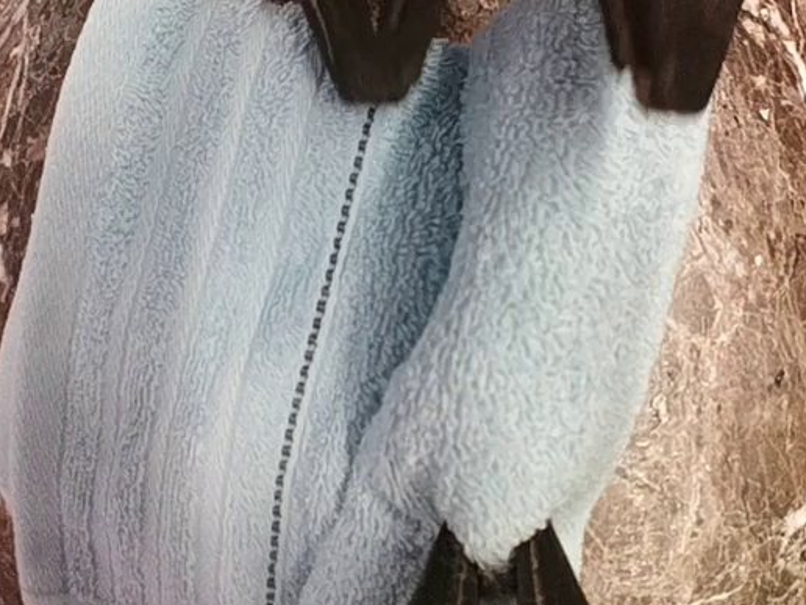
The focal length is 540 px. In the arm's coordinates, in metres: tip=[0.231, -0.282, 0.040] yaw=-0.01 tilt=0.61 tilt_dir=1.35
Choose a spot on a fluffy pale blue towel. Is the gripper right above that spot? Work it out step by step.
Fluffy pale blue towel: pixel (316, 329)
Spot straight below the gripper: (497, 536)
Gap right in the image ~ -0.036 m
Gap up in the image ~ 0.041 m
Image right, in the arm's axes = (cos(yaw), sin(yaw)) = (cos(-0.01), sin(-0.01)) = (1.000, -0.010)
Image up, in the arm's axes = (-sin(yaw), cos(yaw)) = (0.010, 1.000)
Move = gap right * image right + gap up * image up = -0.036 * (1.000, -0.010) + 0.041 * (0.010, 1.000) = (-0.036, 0.041) m
Goal = tip + move = (0.231, -0.282) + (-0.036, 0.041) = (0.195, -0.241) m
Length of the move = sqrt((-0.036)**2 + 0.041**2) = 0.055 m
Lined up (within 0.02 m)? 0.055 >= 0.02, so no
